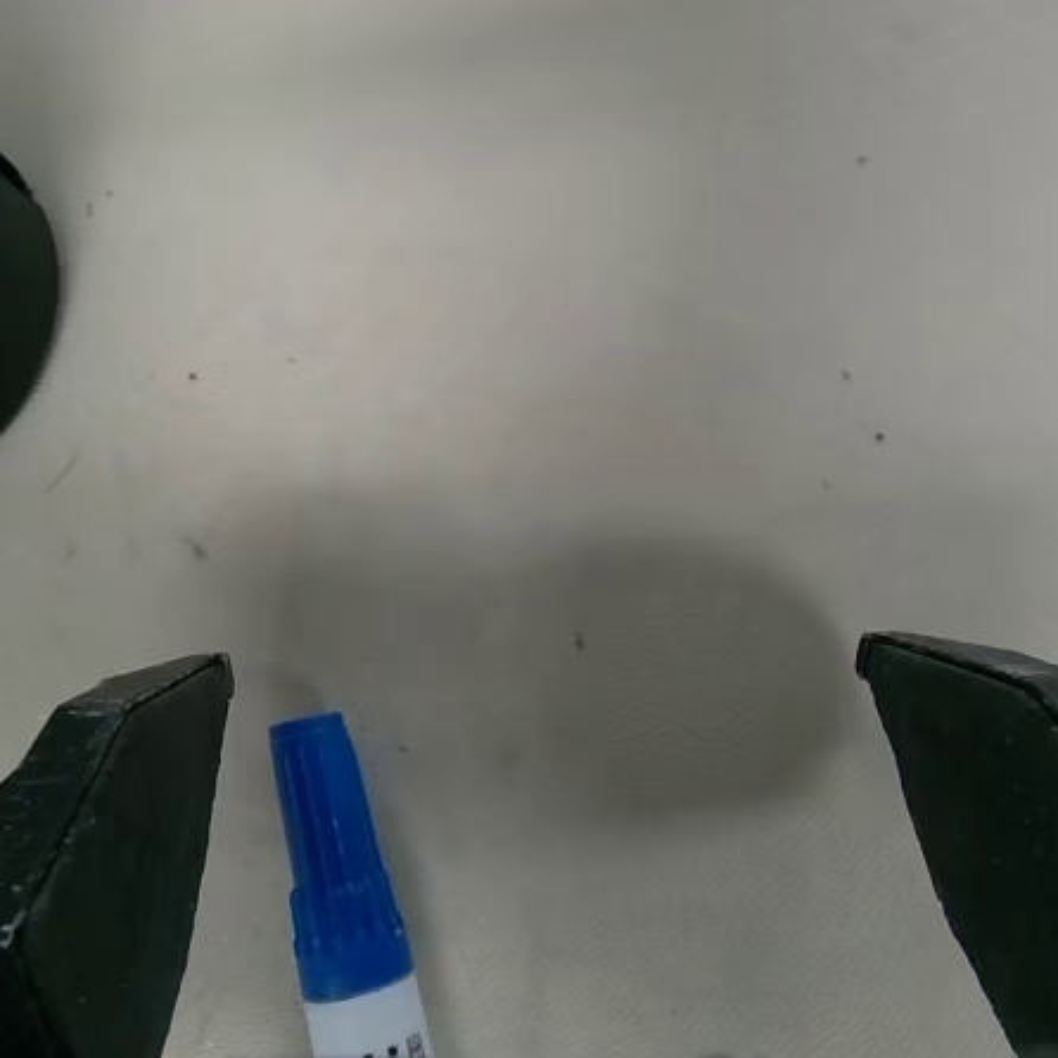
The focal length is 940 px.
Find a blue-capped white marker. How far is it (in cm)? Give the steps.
Position in the image: (340, 883)
Endpoints: (290, 905), (393, 886)
Apparent size = √((393 − 290)² + (905 − 886)²) = 105 px
Real size ≈ 1.2 cm
Depth = focal length × real size ÷ apparent size = 940 × 1.2 ÷ 105 = 10.7 cm
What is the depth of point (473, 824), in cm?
11.4
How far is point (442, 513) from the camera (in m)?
0.123
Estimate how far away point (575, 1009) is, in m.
0.108
